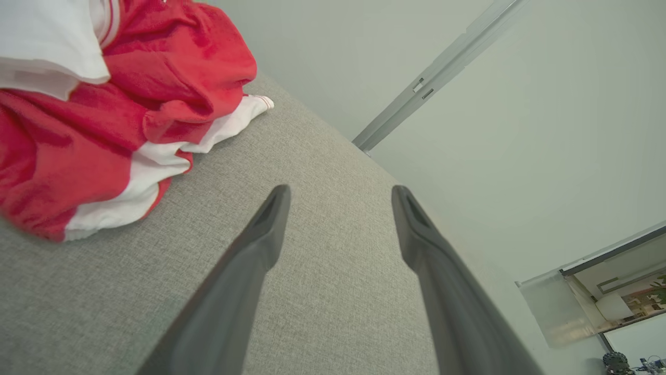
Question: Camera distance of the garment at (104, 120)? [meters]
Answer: That's 0.131 meters.

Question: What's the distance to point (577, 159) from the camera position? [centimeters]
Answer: 71.7 centimeters.

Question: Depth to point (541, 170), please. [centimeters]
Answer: Close to 75.9 centimeters.

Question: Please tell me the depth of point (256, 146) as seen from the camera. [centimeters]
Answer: 25.8 centimeters.

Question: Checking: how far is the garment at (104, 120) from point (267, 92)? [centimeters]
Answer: That's roughly 22.5 centimeters.

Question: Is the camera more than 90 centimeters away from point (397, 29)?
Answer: no

